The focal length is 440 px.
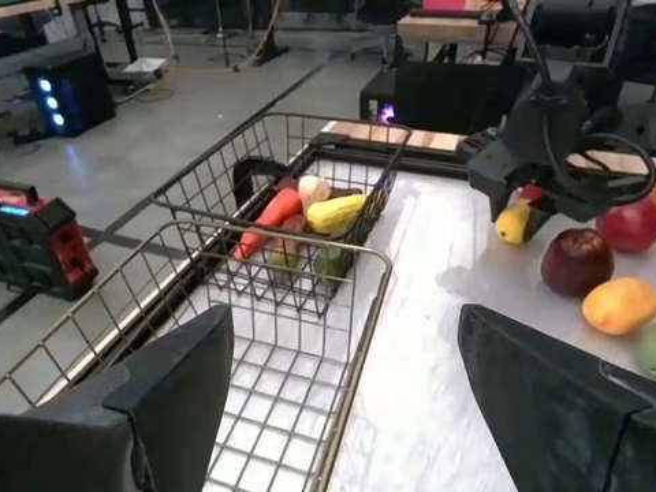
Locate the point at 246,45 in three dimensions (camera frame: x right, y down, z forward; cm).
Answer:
(-97.3, -238.1, 522.0)

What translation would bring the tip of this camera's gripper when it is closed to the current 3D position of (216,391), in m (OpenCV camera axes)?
(-0.027, 0.010, -0.020)

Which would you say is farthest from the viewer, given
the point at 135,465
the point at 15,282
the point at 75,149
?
the point at 75,149

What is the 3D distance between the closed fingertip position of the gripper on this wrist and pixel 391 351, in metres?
0.351

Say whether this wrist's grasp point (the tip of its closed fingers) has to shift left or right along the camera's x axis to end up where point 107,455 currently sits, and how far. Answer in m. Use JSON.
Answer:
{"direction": "left", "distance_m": 0.030}

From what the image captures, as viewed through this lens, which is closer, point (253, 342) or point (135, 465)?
point (135, 465)

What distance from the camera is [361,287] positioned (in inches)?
20.67

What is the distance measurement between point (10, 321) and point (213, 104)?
8.474 ft

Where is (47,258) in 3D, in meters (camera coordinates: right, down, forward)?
(-1.103, 0.051, 1.670)

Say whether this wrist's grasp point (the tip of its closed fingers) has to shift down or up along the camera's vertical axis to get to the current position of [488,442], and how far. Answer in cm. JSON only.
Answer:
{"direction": "down", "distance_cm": 14.1}

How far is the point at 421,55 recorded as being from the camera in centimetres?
206.1

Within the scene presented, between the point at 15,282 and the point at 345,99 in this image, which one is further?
the point at 345,99

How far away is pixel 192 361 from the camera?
0.247 ft

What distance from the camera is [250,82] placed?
4.245 meters

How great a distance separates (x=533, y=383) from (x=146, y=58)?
17.889 feet

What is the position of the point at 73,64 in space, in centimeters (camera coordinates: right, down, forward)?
(-187.3, -133.1, 314.0)

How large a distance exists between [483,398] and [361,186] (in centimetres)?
63.8

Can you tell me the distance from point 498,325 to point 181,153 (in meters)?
3.127

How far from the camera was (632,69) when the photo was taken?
2011mm

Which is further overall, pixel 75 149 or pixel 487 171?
pixel 75 149

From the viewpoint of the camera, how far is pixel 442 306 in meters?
0.499

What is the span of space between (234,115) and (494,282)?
3336mm

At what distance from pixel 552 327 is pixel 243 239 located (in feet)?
1.203

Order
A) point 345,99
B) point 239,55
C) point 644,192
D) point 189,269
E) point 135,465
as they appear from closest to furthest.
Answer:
1. point 135,465
2. point 644,192
3. point 189,269
4. point 345,99
5. point 239,55

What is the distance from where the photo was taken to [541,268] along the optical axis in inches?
20.42

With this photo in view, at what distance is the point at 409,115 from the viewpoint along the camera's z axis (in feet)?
6.554

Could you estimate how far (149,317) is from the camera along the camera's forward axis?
459 millimetres
